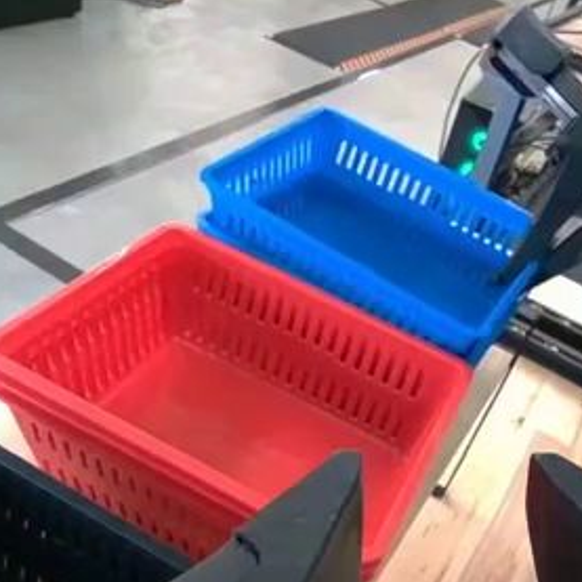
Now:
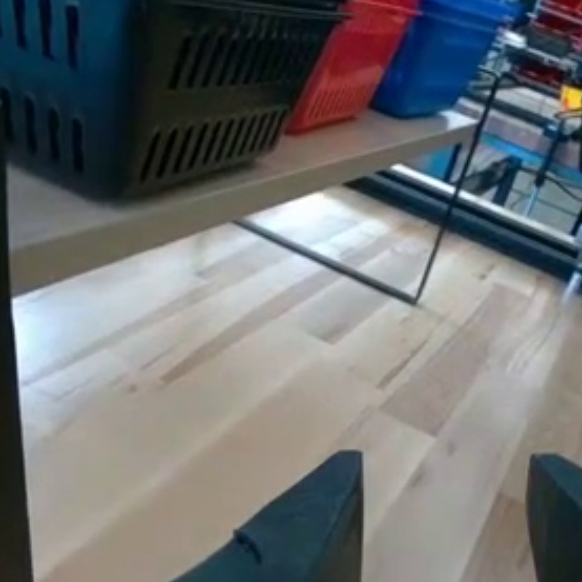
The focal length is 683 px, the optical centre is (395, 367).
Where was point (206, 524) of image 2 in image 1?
out of view
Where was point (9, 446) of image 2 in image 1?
out of view
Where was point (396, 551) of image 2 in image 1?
out of view
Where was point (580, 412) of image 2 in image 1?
out of view
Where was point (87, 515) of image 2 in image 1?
out of view
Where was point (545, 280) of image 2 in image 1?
out of view
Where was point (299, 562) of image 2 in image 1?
on the gripper
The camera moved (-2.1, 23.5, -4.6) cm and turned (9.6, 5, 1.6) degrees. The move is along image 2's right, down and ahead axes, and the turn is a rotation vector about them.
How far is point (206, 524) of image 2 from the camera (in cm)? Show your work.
Match in image 1: out of view, so can't triangulate
Depth by eye ≈ 29.0 cm
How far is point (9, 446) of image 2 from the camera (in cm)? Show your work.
Match in image 1: out of view, so can't triangulate
Depth by eye ≈ 16.0 cm
